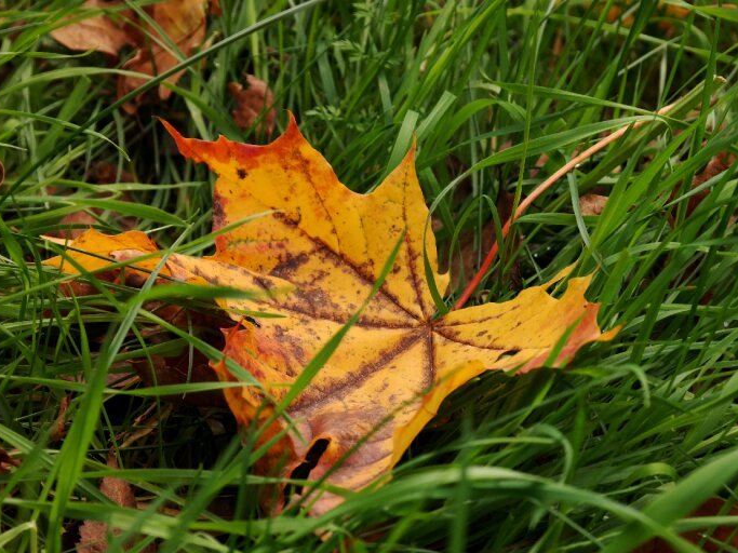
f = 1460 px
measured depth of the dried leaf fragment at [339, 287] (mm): 378
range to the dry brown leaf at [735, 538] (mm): 364
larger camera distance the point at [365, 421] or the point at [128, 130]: point at [128, 130]
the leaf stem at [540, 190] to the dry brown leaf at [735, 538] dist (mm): 109
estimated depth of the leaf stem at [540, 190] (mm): 404
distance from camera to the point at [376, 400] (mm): 359
